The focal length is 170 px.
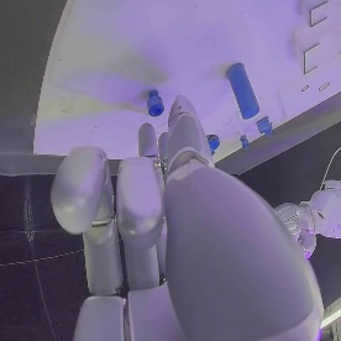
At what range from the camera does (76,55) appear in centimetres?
9.7

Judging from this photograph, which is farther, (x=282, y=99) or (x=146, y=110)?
(x=282, y=99)

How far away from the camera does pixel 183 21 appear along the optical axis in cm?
9.5

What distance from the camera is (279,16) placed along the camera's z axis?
0.09m

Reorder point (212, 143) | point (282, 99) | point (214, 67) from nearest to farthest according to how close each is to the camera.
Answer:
point (214, 67) → point (282, 99) → point (212, 143)

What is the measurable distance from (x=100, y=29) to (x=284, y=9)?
5.25 inches

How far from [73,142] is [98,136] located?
3.0 centimetres

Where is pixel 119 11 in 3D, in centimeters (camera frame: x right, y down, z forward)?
(-3.5, -7.3, 8.2)

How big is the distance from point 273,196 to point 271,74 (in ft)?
2.14

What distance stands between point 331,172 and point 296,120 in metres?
0.45

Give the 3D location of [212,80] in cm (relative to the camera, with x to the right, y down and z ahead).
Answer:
(4.0, -7.2, 15.3)

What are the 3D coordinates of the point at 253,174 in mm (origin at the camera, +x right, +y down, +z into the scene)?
(401, 17, 735)

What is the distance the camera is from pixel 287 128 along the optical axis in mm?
346

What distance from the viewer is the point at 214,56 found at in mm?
125

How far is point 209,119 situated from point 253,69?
8.7 cm

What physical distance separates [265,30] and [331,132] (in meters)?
0.74

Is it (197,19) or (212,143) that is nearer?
(197,19)

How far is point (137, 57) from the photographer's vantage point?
4.47 inches

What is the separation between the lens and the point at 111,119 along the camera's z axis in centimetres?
17.0

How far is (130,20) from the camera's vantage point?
0.09 metres

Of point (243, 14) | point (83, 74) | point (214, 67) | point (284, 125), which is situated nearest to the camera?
point (243, 14)

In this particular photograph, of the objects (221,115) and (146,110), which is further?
(221,115)

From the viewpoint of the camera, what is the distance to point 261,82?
164 mm
